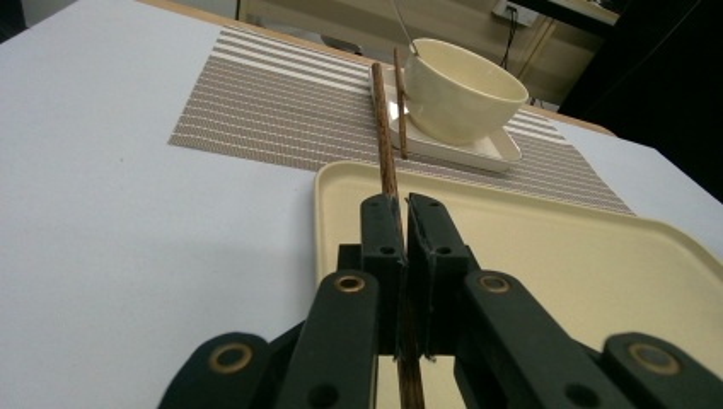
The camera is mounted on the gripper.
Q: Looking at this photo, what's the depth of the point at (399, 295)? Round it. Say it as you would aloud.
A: eight centimetres
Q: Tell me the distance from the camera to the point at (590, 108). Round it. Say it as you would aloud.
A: one hundred thirty-eight centimetres
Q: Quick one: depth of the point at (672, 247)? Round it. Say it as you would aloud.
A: thirty-six centimetres
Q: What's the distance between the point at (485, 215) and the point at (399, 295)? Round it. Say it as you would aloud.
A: twenty-three centimetres
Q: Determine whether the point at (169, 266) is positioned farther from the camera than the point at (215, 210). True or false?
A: false
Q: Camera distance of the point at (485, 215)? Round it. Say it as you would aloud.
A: twenty-nine centimetres
